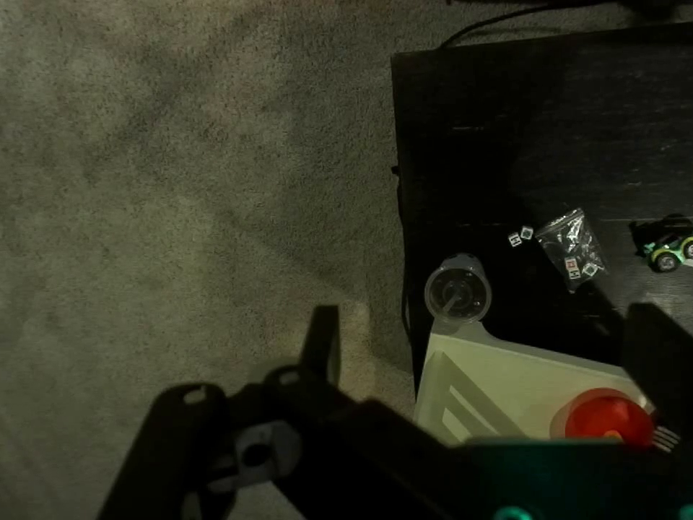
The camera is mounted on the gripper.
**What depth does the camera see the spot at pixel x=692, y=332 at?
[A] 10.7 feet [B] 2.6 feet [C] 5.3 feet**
B

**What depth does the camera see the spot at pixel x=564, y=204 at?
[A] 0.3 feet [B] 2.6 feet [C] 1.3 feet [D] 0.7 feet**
B

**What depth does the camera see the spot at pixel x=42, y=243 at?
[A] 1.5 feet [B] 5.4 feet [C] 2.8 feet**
B

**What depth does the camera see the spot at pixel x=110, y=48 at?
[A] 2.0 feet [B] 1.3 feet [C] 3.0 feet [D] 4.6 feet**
D

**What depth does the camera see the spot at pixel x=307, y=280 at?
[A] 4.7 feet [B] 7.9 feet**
A

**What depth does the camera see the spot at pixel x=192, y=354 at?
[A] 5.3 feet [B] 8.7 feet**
A

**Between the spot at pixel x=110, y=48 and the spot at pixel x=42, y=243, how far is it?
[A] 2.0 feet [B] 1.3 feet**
A

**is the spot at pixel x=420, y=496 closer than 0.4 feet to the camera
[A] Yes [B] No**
A

